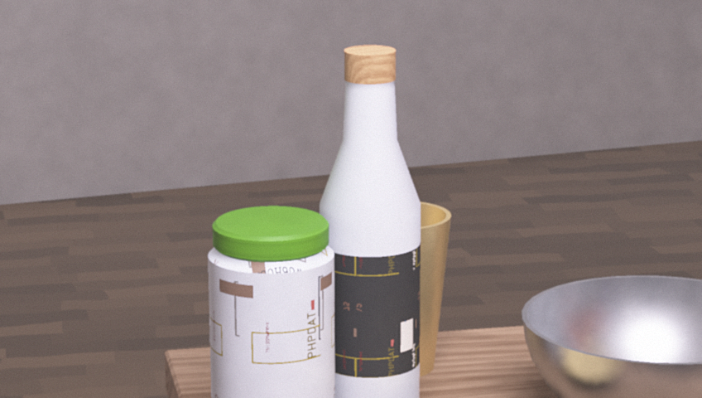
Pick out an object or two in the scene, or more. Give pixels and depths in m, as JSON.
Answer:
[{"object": "bottle", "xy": [373, 239], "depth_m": 1.175}]

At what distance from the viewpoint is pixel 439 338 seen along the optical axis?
4.540 ft

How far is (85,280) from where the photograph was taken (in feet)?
12.115

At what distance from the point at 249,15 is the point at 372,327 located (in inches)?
122.51

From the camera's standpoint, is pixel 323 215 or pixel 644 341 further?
pixel 644 341

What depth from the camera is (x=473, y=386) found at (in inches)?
51.00

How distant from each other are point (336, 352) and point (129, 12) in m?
3.041

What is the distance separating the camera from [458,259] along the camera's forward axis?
3.807 meters

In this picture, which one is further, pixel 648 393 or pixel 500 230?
pixel 500 230

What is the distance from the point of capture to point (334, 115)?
172.41 inches

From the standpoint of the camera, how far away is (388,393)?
1.203m

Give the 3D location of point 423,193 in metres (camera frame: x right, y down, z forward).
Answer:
(0.152, -0.011, 4.258)

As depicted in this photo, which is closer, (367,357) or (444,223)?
(367,357)

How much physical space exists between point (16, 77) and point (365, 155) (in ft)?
9.983

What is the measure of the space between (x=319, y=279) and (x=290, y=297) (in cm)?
2.1

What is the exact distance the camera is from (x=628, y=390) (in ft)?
3.802

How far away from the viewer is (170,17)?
420.3 centimetres

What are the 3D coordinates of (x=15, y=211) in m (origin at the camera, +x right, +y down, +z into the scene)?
(-0.686, 0.025, 4.140)
